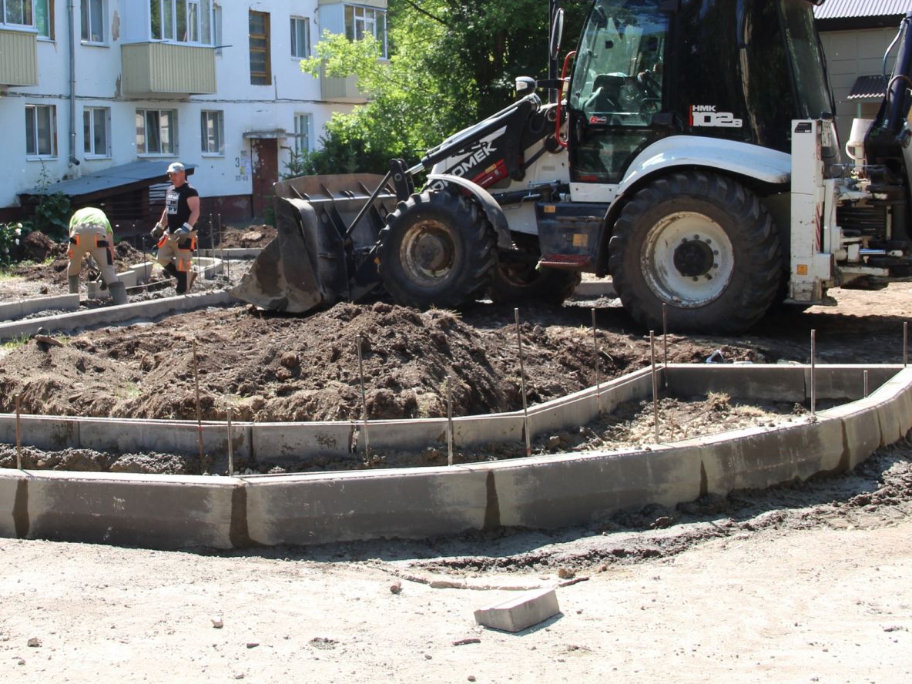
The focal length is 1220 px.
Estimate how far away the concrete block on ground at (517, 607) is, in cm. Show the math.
Endpoints: (476, 621), (555, 592)
Real span ~ 30.3 cm
Span in pixels = sqrt((555 - 476)**2 + (621 - 592)**2) = 84 px
Distance = focal length * real span / span in pixels = 1220 * 30.3 / 84 = 440.1 cm
